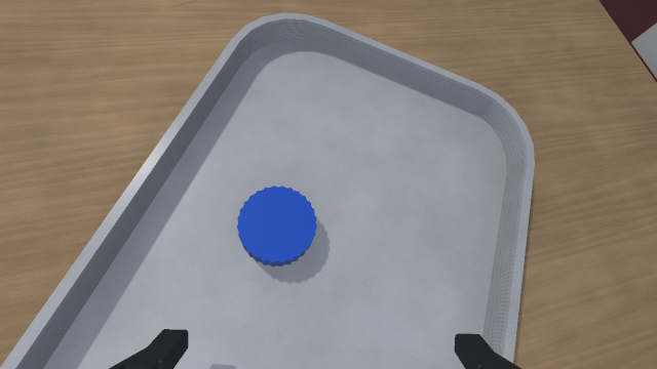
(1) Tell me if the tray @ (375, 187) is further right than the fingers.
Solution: yes
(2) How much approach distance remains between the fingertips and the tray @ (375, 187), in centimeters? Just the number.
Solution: 7.4
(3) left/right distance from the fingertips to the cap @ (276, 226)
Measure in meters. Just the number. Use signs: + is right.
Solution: -0.023
